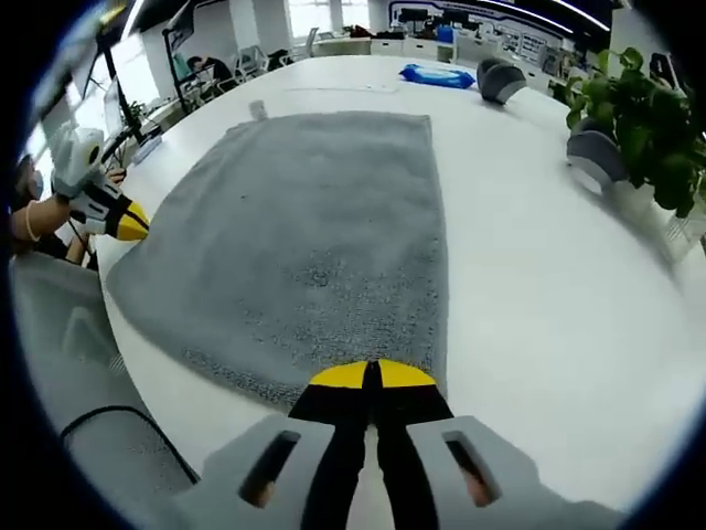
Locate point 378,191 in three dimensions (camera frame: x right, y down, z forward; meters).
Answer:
(0.012, -0.057, 0.195)

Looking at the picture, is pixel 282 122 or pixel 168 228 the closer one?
pixel 168 228

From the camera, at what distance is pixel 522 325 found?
0.420 ft

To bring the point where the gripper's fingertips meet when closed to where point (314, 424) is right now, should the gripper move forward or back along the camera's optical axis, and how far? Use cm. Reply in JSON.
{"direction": "back", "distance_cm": 6.9}

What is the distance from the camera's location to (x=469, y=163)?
22.5 cm

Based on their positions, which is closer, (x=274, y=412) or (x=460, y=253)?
(x=274, y=412)

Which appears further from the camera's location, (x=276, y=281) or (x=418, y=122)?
(x=418, y=122)

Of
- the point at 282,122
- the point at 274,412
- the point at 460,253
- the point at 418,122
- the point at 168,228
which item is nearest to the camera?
the point at 274,412

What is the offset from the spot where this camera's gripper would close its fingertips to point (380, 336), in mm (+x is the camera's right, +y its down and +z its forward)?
(-3, -11, 0)

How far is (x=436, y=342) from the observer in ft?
0.406

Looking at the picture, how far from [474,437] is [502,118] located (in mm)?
460

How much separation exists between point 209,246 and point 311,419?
0.177m

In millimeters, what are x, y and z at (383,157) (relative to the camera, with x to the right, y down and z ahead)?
(19, -105, 227)

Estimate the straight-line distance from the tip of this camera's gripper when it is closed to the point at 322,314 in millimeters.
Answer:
44

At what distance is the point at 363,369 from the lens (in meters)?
0.095

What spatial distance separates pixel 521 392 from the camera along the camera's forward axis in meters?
0.103

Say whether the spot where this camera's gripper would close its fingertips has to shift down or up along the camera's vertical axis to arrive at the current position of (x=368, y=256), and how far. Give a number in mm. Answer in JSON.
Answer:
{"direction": "up", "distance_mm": 56}

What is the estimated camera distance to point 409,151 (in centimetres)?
23.3

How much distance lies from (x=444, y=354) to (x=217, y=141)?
1.453ft

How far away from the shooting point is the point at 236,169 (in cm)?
24.1

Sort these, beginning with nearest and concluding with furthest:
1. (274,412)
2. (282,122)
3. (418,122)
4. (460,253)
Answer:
(274,412), (460,253), (418,122), (282,122)

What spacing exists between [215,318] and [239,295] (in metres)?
0.026

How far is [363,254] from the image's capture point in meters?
0.159

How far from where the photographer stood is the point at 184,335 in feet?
0.428

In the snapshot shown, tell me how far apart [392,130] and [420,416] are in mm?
296

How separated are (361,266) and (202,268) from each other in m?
0.135

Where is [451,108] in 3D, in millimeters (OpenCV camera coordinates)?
(149, -258, 323)
